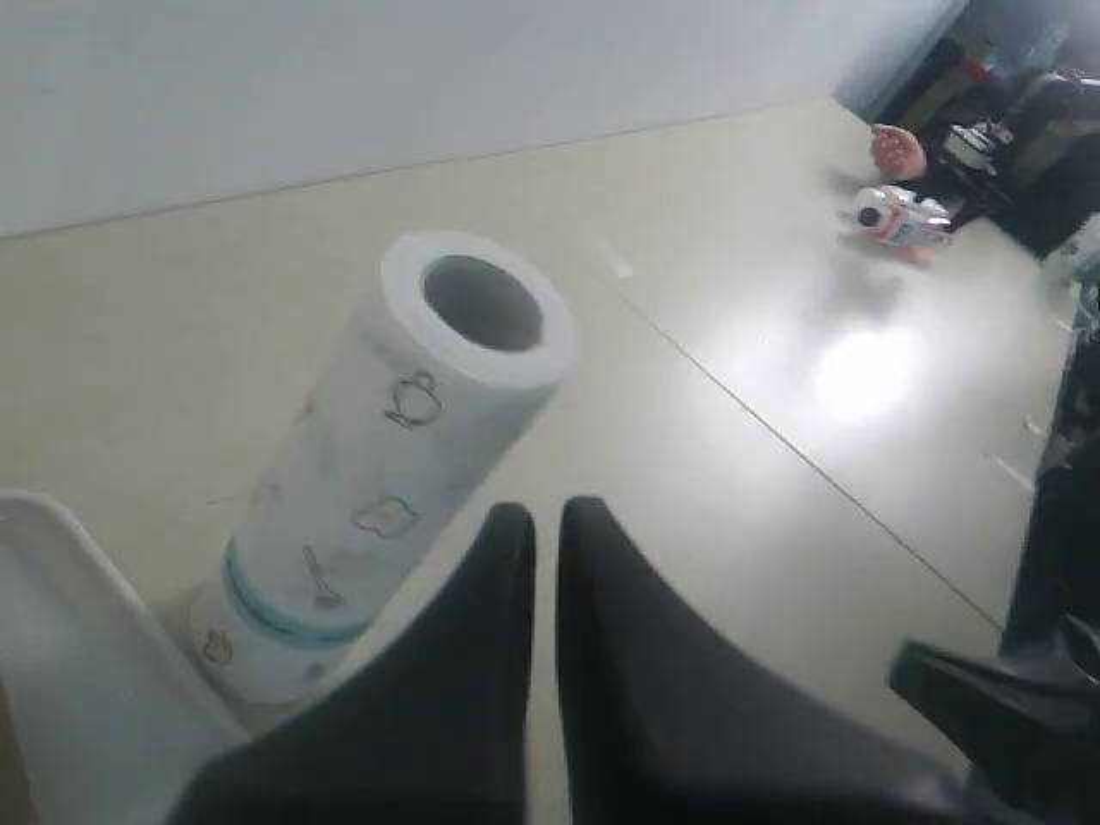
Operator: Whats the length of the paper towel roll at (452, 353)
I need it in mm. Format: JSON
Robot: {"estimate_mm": 191}
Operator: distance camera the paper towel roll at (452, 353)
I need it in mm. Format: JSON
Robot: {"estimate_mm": 275}
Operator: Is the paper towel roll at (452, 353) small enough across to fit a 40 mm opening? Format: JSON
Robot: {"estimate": false}
